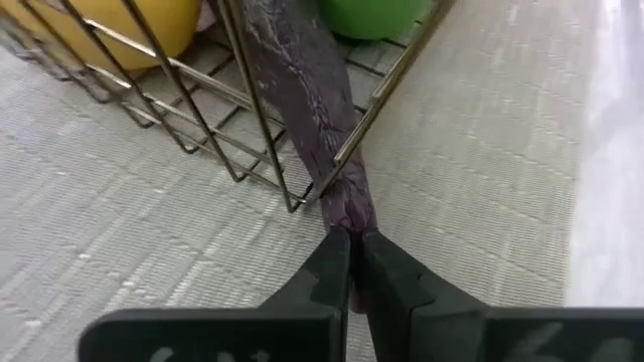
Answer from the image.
spatial distance the surface at (35, 191) to the surface at (607, 293) (cm) ... 24
the surface at (364, 59) depth estimate (cm) ... 19
the surface at (585, 245) compared to the surface at (30, 232), nearer ... surface at (30, 232)
